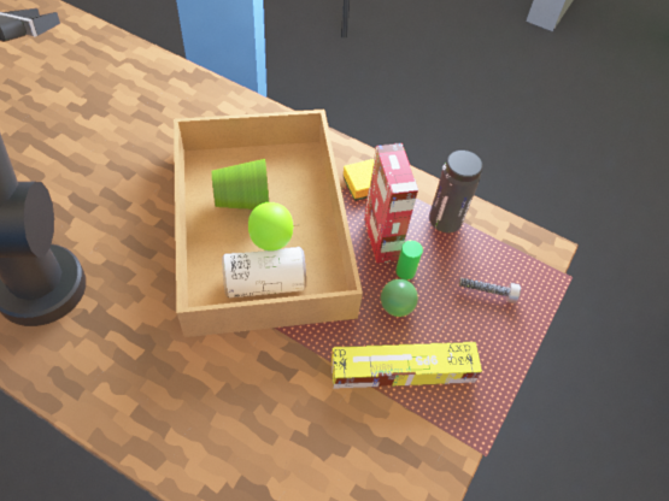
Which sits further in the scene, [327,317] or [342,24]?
[342,24]

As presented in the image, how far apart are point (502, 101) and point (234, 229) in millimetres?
1890

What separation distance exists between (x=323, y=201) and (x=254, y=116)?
0.19 m

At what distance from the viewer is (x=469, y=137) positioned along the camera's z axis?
2453 mm

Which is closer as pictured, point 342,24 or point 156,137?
point 156,137

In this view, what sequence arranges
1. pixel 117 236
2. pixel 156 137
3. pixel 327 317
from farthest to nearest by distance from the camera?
1. pixel 156 137
2. pixel 117 236
3. pixel 327 317

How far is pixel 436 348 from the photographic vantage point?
2.873 feet

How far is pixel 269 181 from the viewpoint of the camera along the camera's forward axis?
3.550 ft

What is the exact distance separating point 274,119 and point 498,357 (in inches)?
21.65

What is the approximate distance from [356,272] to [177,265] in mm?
258

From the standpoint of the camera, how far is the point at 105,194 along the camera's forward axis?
1.05 metres

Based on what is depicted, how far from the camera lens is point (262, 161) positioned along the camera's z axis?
1.00m

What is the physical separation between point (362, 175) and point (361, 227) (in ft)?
0.32

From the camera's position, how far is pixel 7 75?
3.935 ft

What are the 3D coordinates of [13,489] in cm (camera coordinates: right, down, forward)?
(-83.9, 62.6, 160.7)

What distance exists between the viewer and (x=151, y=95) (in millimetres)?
1191

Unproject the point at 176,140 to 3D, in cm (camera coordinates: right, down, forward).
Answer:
(-26.3, -18.4, 102.6)

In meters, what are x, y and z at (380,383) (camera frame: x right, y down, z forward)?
(0.065, 0.189, 0.870)

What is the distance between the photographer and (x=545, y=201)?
89.97 inches

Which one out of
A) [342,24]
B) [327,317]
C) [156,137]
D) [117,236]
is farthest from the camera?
[342,24]

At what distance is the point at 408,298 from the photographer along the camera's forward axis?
90.6 cm

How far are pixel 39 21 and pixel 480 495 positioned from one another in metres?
1.51
